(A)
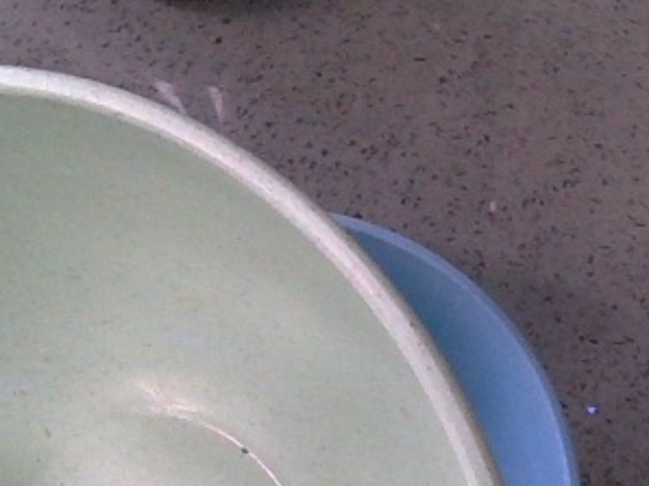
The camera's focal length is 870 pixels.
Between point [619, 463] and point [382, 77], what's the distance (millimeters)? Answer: 143 mm
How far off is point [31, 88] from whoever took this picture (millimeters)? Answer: 91 mm
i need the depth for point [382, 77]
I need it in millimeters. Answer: 289 mm
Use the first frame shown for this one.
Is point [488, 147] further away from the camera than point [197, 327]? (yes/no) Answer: yes
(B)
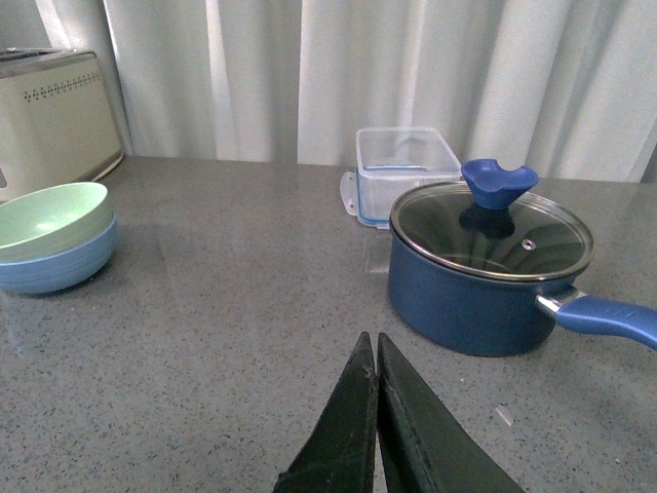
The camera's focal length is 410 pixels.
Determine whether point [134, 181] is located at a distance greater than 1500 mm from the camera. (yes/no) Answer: no
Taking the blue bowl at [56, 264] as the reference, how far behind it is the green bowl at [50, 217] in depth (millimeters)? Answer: 88 mm
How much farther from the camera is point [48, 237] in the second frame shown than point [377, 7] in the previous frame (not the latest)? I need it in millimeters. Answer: 55 mm
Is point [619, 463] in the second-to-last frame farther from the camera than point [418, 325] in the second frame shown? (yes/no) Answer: no
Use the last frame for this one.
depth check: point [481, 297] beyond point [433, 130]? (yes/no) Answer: no
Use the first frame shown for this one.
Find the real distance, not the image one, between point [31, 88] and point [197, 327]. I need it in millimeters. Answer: 50 mm
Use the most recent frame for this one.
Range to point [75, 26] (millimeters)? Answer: 641 mm
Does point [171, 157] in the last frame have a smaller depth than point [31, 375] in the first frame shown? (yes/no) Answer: no
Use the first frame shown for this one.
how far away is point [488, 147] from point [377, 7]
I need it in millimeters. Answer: 65 mm
